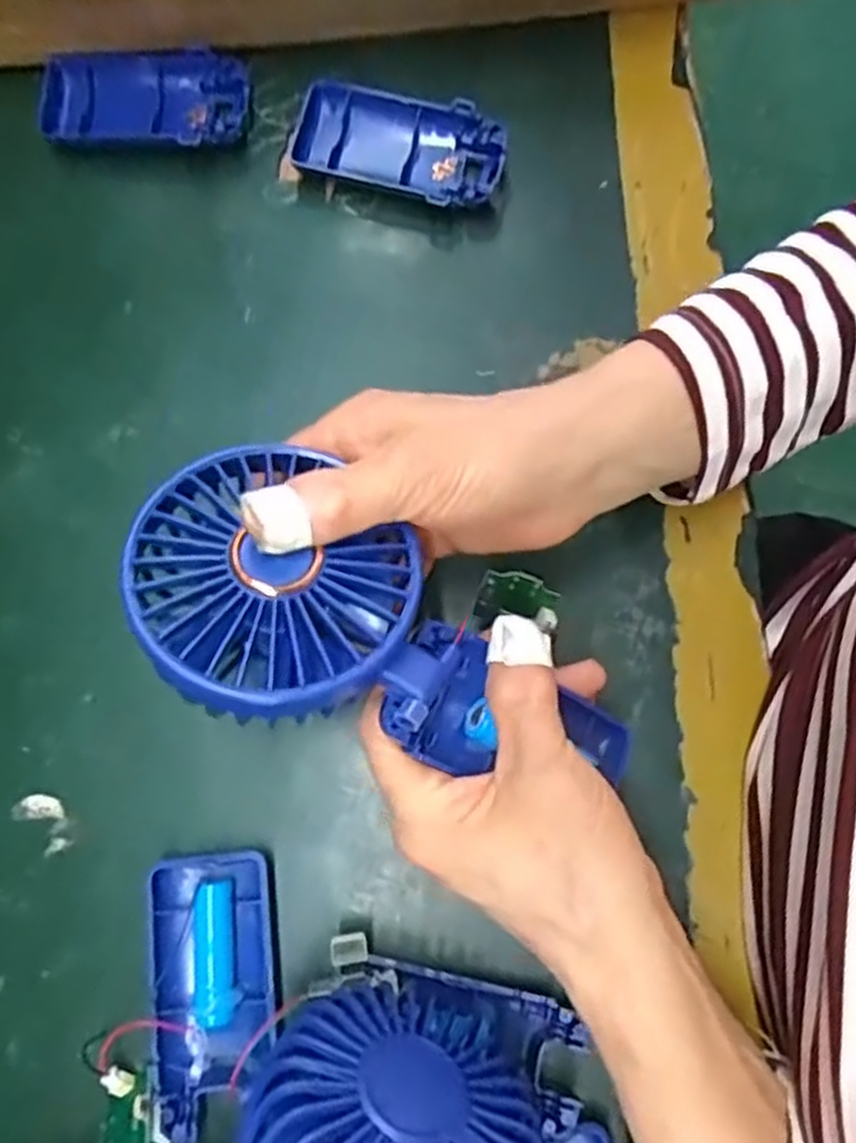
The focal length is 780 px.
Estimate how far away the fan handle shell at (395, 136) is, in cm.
35.7
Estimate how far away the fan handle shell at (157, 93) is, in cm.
36.5
